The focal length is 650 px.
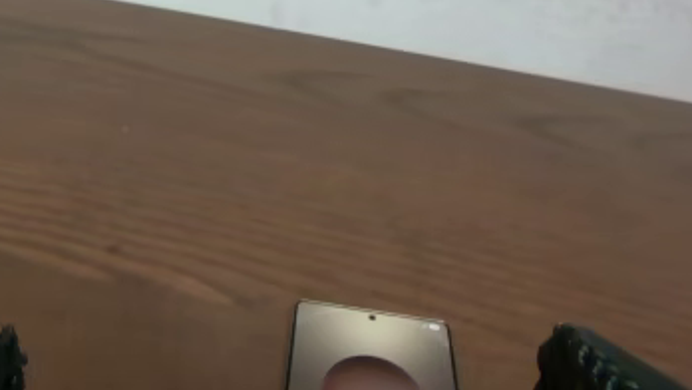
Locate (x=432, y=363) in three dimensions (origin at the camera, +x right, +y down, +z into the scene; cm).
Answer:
(3.9, 7.7, 31.5)

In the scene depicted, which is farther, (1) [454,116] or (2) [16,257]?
(1) [454,116]

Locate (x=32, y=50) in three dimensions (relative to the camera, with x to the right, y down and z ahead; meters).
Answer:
(-0.248, -0.113, 0.481)

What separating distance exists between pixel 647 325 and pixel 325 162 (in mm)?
209

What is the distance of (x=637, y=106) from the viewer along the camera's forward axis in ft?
2.02

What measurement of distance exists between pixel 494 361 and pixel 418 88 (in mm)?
281

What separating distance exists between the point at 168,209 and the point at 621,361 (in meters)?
0.31

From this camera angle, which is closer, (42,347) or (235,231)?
(42,347)

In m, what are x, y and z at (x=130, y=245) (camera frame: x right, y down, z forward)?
(-0.115, 0.027, 0.339)

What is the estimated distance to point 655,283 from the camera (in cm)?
40.7

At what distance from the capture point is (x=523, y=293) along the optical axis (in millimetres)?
375

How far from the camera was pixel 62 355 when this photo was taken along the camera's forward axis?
10.96 inches

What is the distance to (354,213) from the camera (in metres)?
0.40

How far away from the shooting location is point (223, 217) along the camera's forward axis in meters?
0.37

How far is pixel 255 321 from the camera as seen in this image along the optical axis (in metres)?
0.32

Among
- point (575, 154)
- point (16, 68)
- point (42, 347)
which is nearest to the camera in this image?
point (42, 347)

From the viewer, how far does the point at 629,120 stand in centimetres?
58.8

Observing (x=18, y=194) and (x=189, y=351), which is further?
(x=18, y=194)

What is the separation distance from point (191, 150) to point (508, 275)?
0.21m

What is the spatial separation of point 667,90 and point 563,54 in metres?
0.11

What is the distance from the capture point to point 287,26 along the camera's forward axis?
600mm

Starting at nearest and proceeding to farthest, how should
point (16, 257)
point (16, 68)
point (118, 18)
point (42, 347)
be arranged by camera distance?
point (42, 347), point (16, 257), point (16, 68), point (118, 18)

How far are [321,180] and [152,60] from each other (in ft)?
0.62
